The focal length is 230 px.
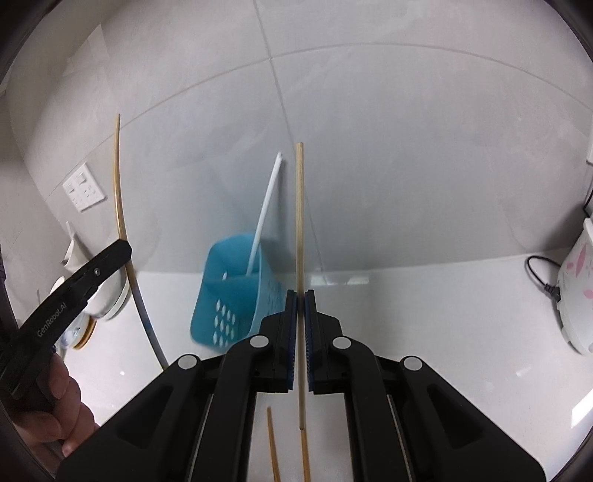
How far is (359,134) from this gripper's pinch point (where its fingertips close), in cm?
18.1

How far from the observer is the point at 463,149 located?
7.82 inches

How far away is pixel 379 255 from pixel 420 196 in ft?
0.390

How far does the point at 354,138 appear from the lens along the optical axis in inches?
8.60

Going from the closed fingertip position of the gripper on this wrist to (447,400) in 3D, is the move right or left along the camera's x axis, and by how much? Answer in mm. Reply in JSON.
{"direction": "right", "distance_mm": 44}

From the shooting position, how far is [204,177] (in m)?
0.273

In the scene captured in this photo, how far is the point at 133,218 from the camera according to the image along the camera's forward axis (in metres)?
0.348

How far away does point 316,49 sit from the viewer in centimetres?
15.4

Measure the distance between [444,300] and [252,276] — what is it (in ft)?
0.950

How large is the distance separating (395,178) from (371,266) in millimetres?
166

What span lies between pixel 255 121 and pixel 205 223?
186mm

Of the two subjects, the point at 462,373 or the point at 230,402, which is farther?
the point at 462,373

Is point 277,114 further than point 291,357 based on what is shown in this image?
Yes

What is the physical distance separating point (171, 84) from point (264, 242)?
0.861 ft

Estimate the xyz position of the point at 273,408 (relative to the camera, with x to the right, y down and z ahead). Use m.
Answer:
(-0.038, 0.226, 0.250)

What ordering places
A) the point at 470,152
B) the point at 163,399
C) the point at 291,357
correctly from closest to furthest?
the point at 163,399 → the point at 291,357 → the point at 470,152

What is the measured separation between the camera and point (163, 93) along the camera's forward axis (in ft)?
0.613

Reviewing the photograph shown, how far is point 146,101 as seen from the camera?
0.629 ft

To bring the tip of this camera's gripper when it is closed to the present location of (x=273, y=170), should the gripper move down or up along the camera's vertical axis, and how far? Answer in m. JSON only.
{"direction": "up", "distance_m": 0.116}

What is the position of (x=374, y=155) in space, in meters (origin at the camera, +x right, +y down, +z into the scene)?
(0.079, -0.094, 0.229)

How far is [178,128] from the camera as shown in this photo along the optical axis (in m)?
0.222

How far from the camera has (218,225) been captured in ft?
1.103

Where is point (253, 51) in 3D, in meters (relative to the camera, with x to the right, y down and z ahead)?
(-0.046, -0.182, 0.158)

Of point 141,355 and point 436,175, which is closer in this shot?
point 436,175

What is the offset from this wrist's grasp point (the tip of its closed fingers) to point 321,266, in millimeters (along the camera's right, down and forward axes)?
(31, 3, 247)

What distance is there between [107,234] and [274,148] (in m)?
0.464

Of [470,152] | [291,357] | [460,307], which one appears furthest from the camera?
[460,307]
